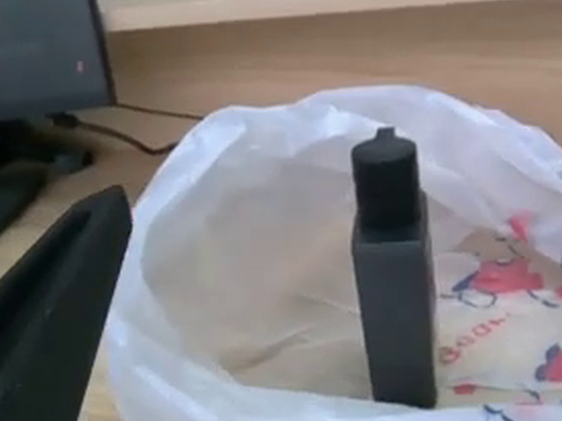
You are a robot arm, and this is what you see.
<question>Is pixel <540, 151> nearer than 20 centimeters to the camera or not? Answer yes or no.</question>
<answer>No</answer>
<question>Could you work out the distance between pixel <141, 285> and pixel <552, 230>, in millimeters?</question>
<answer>Approximately 265 millimeters.</answer>
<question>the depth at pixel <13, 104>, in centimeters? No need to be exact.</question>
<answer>It's about 61 centimeters away.</answer>
